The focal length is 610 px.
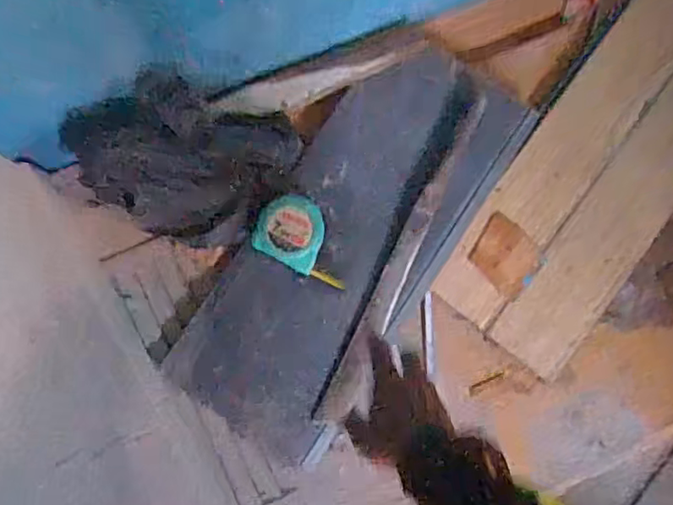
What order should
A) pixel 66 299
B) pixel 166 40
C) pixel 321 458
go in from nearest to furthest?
pixel 66 299 < pixel 166 40 < pixel 321 458

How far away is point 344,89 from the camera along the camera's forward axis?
721 mm

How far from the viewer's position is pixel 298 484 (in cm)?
70.3

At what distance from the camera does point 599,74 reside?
2.399 feet

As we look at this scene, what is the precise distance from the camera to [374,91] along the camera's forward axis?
719 millimetres

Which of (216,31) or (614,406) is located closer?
(216,31)

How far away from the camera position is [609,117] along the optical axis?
0.73 meters

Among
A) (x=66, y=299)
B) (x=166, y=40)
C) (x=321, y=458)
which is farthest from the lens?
(x=321, y=458)

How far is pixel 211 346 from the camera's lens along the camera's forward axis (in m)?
0.71

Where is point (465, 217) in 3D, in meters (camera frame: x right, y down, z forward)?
(0.153, -0.041, 0.724)

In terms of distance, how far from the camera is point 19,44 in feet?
1.77

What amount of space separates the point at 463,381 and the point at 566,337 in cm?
13.5

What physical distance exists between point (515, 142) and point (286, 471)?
47.5 cm

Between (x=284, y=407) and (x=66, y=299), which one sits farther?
(x=284, y=407)

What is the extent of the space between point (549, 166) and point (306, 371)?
388 millimetres

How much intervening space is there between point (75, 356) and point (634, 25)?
70.4 cm

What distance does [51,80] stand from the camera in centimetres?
58.1

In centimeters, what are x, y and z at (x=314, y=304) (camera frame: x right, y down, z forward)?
(-2.7, 6.1, 72.2)

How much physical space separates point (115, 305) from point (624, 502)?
25.53 inches

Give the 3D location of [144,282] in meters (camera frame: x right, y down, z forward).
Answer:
(-0.220, 0.035, 0.703)

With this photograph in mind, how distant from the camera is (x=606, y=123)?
0.73 metres

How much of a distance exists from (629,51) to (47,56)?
25.18 inches

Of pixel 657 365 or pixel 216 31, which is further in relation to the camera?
pixel 657 365
